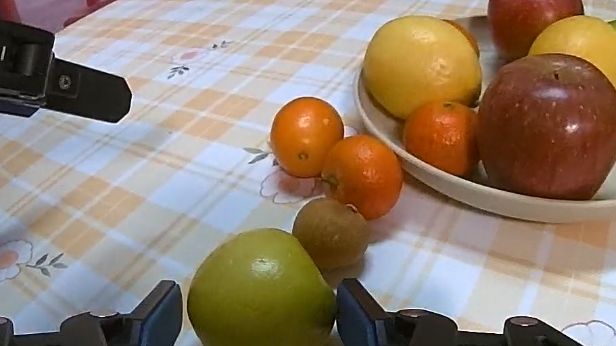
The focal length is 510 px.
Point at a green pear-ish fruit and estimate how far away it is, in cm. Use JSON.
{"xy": [261, 305], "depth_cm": 12.1}
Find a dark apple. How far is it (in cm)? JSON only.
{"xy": [550, 115], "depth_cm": 15.6}
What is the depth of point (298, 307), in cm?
12.3
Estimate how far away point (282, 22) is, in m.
0.418
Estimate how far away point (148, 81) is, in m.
0.370
